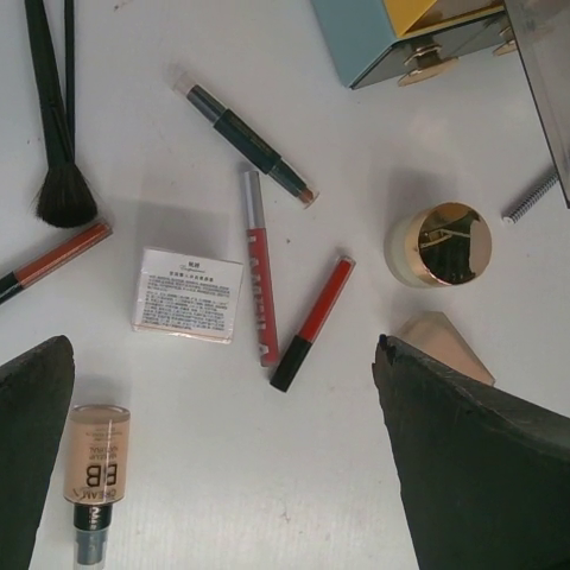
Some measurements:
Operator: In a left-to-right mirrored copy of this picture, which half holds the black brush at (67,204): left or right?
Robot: Right
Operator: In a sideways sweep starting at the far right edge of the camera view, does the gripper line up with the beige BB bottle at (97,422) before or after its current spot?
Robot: After
